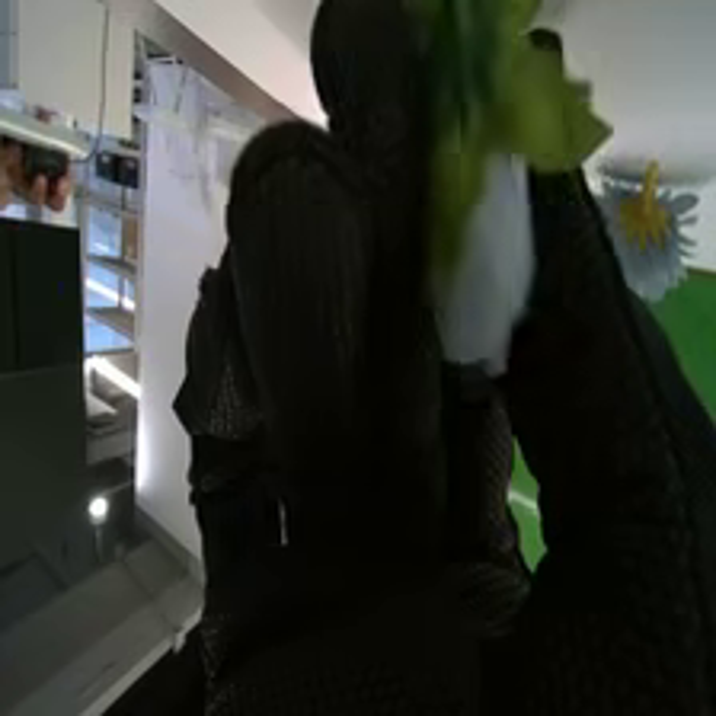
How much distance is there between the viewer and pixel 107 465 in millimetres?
3907

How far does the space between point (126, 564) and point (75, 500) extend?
285.6cm

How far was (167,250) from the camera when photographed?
10.075 feet

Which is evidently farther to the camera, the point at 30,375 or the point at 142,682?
the point at 142,682

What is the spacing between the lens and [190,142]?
2915mm

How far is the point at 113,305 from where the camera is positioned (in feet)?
14.491

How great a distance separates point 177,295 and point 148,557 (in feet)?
4.508

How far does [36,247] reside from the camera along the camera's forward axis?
71.2 cm

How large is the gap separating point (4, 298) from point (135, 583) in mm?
2887

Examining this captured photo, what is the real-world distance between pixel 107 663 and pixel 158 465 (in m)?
1.009

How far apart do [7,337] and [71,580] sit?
306.3 centimetres

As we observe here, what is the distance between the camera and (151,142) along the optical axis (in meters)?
3.078

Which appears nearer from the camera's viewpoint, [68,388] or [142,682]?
[68,388]

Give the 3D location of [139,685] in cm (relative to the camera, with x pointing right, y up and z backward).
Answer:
(-155.1, -129.5, -249.3)

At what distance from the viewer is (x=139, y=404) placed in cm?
332.2

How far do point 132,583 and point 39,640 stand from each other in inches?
23.17

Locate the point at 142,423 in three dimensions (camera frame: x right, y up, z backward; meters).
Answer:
(-2.018, -0.352, -3.301)

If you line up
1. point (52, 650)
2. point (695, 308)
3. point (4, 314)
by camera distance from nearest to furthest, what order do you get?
point (4, 314)
point (695, 308)
point (52, 650)

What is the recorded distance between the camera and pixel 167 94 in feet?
9.678

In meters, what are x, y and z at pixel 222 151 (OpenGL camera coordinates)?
(-1.086, 0.893, -2.801)

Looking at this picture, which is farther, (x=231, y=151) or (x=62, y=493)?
(x=231, y=151)

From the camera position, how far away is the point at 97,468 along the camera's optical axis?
12.714ft

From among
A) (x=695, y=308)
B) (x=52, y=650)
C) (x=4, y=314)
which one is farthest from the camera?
(x=52, y=650)
